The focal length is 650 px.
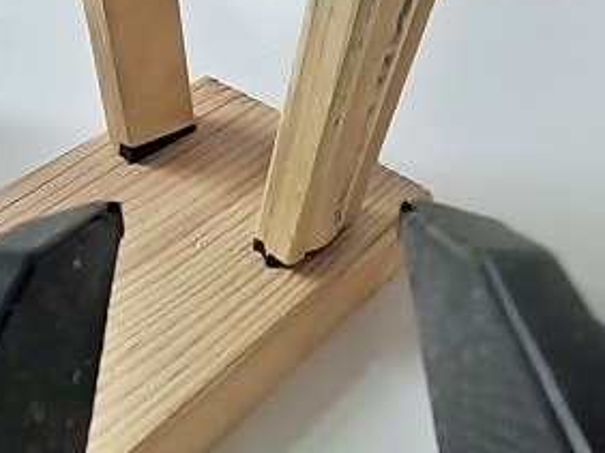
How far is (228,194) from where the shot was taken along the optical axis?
0.797 feet

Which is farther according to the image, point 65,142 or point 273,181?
point 65,142

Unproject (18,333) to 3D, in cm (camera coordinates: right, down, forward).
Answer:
(-2.9, 1.1, 6.7)

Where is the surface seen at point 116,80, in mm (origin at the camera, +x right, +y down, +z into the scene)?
(-70, -55, 241)

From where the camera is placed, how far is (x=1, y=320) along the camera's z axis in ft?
0.21

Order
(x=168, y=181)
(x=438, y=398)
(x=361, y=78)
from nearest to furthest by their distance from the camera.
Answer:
(x=438, y=398)
(x=361, y=78)
(x=168, y=181)

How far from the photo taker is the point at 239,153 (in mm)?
260

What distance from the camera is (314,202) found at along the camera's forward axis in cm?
19.5

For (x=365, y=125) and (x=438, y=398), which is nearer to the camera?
(x=438, y=398)

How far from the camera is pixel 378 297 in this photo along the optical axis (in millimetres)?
235

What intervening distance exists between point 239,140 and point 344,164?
0.285 ft

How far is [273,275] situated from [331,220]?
2.6cm

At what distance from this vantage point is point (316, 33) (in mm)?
164

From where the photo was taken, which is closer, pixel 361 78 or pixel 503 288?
pixel 503 288

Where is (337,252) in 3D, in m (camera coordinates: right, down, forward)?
(0.012, 0.008, 0.217)

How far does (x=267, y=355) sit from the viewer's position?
0.647 ft

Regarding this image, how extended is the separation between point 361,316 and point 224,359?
0.195ft

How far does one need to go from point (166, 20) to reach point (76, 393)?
18.8 cm

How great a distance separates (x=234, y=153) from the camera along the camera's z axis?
0.26m

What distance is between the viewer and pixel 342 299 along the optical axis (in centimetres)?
21.8

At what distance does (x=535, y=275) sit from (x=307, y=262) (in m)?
0.14

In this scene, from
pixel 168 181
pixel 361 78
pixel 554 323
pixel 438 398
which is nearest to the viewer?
pixel 554 323
